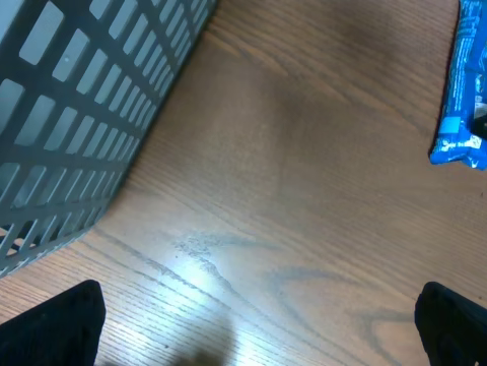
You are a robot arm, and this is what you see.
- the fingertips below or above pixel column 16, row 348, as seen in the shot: above
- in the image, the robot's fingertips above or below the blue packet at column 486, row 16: below
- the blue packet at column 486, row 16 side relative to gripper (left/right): right
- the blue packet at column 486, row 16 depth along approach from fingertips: 32.8 centimetres
